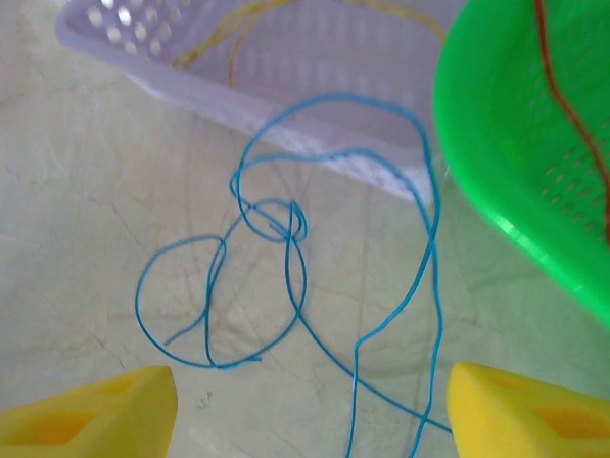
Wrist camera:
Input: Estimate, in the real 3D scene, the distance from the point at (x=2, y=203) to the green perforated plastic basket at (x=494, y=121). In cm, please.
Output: About 38.9 cm, straight-line.
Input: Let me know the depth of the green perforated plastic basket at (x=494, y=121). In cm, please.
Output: Its depth is about 14.0 cm.
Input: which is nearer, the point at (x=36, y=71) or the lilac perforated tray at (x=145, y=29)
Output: Going with the lilac perforated tray at (x=145, y=29).
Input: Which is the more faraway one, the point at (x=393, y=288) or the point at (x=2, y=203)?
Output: The point at (x=2, y=203) is the farther one.
